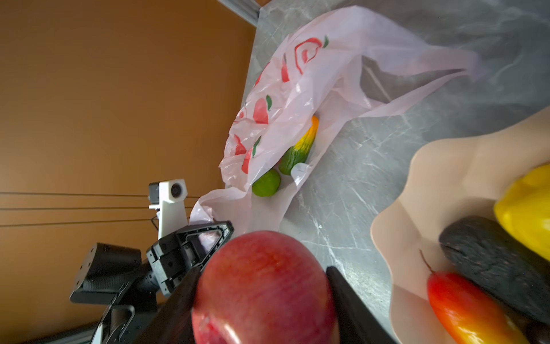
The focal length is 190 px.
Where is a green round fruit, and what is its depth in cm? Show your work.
Location: (266, 185)
Edge pixels: (256, 195), (279, 175)
Apparent size = √((279 − 256)² + (195 − 175)²) = 30 px
True size ≈ 6.6 cm
Depth = focal length × true size / apparent size = 190 × 6.6 / 30 = 41.8 cm
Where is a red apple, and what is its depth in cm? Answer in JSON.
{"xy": [264, 300], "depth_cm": 6.3}
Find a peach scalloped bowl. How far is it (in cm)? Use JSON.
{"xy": [463, 172], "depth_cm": 19.5}
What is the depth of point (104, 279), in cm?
25.4
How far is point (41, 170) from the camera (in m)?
0.453
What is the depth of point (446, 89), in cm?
24.1
